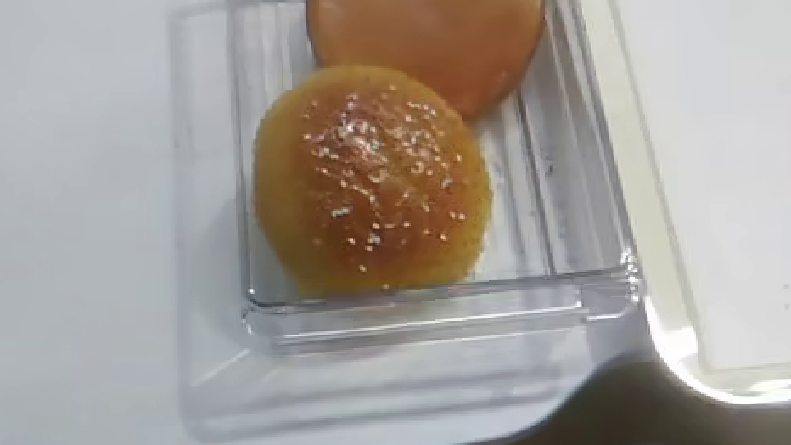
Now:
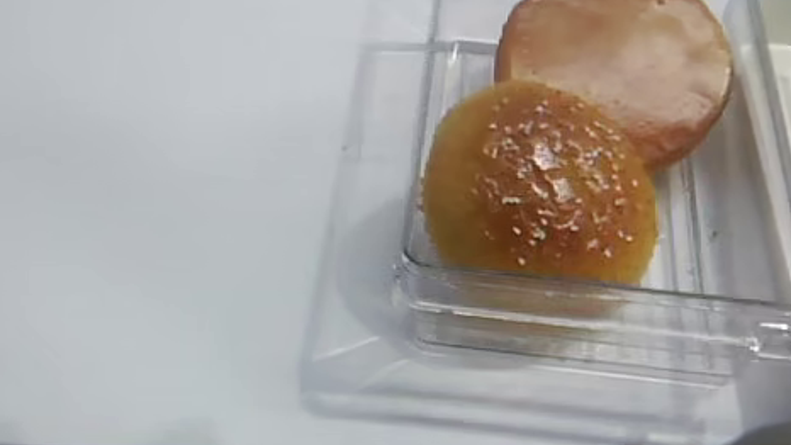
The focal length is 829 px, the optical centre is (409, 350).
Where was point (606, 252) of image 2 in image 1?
[442, 236]
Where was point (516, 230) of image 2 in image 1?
[351, 240]
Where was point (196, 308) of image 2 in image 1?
[65, 358]
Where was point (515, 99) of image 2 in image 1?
[324, 100]
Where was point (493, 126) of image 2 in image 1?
[307, 137]
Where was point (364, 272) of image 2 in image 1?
[221, 283]
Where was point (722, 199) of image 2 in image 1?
[553, 128]
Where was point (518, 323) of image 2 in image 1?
[370, 332]
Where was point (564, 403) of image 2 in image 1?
[432, 377]
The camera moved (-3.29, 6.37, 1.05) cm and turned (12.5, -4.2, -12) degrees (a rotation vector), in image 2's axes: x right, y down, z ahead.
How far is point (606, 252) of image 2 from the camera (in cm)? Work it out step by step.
Same point in image 1: (442, 236)
Lens distortion: small
Corrected for the turn = (442, 236) rotated by (-12.5, 4.2, 12) degrees = (507, 432)
Shift in y = 432 − 252 = 180 px
Pixels from centre = 432 − 350 = 82 px
Depth = (focal length × move down − pixels from centre × move ahead) ÷ shift = (829 × 6.37 − 82 × 1.05) ÷ 180 = (5280.73 − 86.1) ÷ 180 = 5194.63 ÷ 180 = 28.9 cm
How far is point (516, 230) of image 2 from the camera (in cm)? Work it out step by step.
Same point in image 1: (351, 240)
Lens distortion: small
Corrected for the turn = (351, 240) rotated by (-12.5, 4.2, 12) degrees = (417, 417)
Shift in y = 417 − 230 = 187 px
Pixels from centre = 417 − 350 = 67 px
Depth = (focal length × move down − pixels from centre × move ahead) ÷ shift = (829 × 6.37 − 67 × 1.05) ÷ 187 = (5280.73 − 70.35) ÷ 187 = 5210.38 ÷ 187 = 27.9 cm
